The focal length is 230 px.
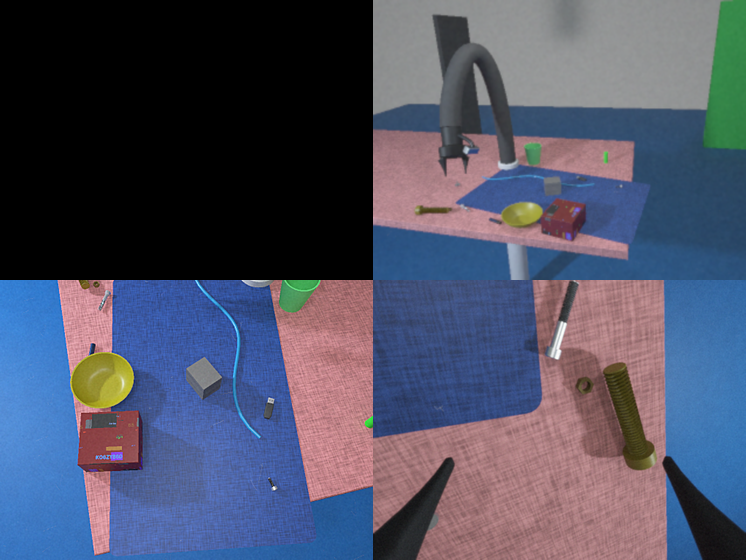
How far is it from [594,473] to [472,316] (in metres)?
0.181

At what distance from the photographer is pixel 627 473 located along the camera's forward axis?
255 mm

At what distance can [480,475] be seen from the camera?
0.200 metres

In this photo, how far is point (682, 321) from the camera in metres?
1.067

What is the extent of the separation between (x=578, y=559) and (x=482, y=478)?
0.569 ft

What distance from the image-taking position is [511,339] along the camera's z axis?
0.167 m

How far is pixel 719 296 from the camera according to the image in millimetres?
1080

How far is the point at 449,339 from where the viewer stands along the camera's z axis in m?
0.154

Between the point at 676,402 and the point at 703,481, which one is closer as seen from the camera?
the point at 676,402

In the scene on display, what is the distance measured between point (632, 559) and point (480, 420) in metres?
0.293

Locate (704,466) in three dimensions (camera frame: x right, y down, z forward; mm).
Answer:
(967, 309, 1517)

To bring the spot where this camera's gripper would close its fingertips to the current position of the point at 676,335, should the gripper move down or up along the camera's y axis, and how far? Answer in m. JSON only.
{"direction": "up", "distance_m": 0.420}

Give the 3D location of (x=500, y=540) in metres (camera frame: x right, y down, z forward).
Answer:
(-0.061, 0.123, 0.233)

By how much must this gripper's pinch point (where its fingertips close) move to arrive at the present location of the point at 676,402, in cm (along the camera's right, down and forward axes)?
(64.1, -11.1, 114.5)

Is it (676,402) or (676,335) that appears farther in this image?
(676,402)

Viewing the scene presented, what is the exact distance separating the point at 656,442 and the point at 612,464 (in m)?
0.056

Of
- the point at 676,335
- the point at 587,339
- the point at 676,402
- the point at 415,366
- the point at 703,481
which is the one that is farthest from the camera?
the point at 703,481

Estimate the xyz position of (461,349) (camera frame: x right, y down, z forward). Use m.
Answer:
(-0.068, -0.050, 0.159)

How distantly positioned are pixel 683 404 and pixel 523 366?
129.9 centimetres

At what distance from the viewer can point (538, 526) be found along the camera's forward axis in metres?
0.242

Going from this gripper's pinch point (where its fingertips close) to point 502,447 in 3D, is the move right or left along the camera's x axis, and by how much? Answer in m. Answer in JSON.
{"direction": "left", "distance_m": 0.049}

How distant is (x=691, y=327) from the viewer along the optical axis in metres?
1.094

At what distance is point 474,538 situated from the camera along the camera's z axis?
0.223 m

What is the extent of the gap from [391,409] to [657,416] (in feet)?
0.770

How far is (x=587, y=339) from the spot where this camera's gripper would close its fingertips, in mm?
125

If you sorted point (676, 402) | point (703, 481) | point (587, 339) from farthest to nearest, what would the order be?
point (703, 481), point (676, 402), point (587, 339)
